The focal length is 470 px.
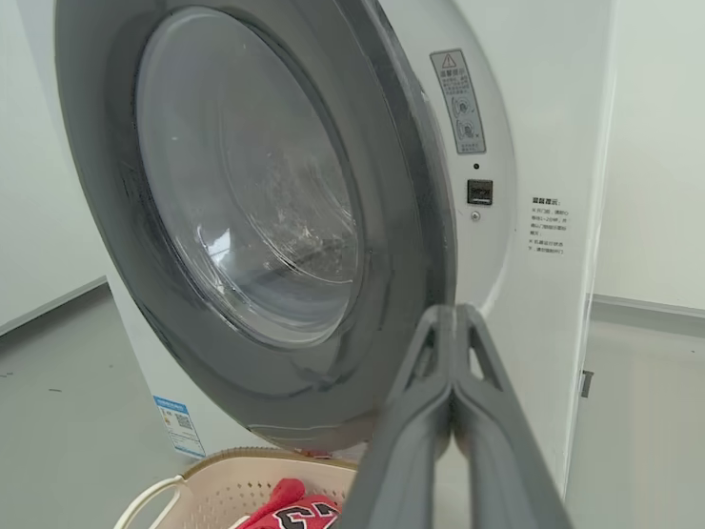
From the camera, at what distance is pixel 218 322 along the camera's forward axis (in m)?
0.540

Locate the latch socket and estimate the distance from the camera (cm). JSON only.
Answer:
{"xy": [478, 192], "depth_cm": 38.2}

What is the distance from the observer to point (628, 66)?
76.4 centimetres

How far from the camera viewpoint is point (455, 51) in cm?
35.1

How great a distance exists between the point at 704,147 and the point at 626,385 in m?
0.446

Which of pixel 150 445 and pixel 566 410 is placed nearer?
pixel 566 410

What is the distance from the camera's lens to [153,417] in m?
0.890

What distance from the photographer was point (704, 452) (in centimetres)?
60.5

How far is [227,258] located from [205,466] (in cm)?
24.3

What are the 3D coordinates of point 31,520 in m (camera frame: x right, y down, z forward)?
(-0.458, 0.367, 0.696)

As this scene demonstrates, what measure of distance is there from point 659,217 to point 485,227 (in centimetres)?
63.6

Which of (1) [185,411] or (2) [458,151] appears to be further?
(1) [185,411]

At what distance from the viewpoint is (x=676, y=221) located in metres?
0.801

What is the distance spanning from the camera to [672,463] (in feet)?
1.958

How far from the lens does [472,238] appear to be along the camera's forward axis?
39.7 centimetres

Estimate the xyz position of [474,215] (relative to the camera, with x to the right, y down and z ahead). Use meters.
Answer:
(0.103, -0.041, 0.390)

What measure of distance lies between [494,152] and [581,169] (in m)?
0.069

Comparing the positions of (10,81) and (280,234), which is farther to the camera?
(10,81)
